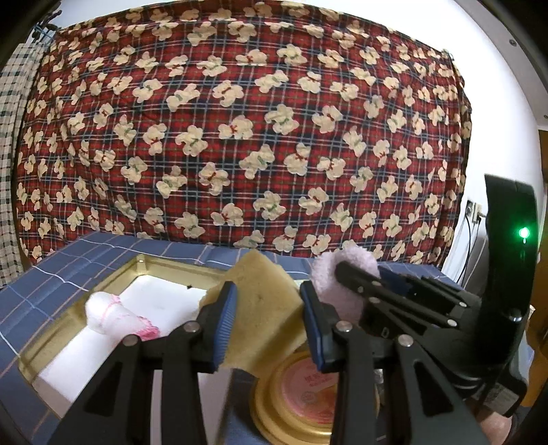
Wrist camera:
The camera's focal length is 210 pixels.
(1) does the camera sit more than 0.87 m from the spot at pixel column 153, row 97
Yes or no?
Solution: No
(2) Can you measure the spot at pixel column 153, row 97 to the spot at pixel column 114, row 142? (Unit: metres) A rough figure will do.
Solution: ~0.15 m
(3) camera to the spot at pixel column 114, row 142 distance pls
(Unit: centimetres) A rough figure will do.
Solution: The camera is 38 cm from the spot at pixel column 114, row 142.
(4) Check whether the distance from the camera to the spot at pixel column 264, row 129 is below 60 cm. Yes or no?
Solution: Yes
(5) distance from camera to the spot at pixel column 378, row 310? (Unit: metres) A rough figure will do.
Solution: Maybe 0.09 m.
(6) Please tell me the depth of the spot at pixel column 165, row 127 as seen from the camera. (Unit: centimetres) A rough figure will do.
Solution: About 40 cm.
